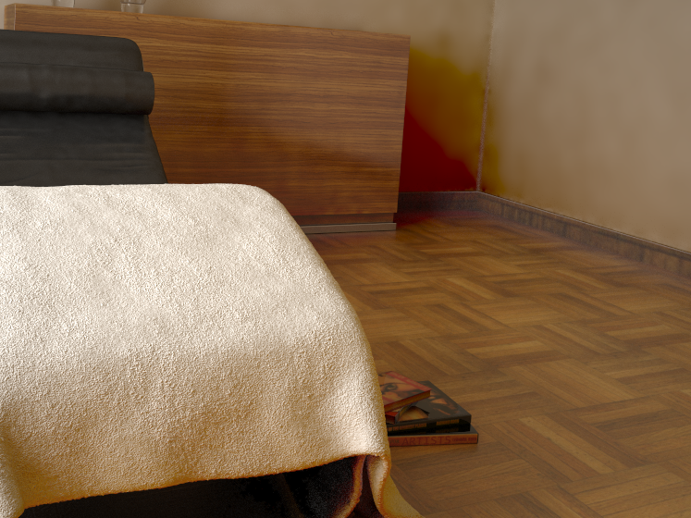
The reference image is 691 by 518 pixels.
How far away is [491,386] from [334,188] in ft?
5.50

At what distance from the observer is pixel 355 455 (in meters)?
1.33

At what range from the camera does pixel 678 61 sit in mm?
3290

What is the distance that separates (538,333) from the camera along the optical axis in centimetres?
252

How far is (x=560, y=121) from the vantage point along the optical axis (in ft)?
12.8

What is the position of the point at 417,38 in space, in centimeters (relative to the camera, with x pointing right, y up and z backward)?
(37, 113, -410)

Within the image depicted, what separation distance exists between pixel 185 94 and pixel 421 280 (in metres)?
1.18

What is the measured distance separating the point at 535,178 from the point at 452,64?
742 millimetres

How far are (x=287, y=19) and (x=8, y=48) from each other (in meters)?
1.69

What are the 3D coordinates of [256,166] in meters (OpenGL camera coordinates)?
(-0.37, 0.38, -3.40)

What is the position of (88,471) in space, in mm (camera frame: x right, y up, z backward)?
(-341, -278, -1118)

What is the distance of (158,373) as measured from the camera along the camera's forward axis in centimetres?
116

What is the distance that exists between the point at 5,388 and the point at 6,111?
143 cm

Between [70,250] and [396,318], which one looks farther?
[396,318]

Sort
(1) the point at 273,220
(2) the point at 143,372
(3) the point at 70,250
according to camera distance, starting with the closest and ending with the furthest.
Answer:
(2) the point at 143,372
(3) the point at 70,250
(1) the point at 273,220

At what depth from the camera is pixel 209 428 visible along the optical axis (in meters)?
1.18

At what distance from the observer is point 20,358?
1.09m

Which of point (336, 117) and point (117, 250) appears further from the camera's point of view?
point (336, 117)

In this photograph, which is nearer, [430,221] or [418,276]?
[418,276]

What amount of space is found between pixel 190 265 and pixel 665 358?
159 centimetres

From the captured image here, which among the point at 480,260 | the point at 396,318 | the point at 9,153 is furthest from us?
the point at 480,260

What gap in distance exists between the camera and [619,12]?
139 inches

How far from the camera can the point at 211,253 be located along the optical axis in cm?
138
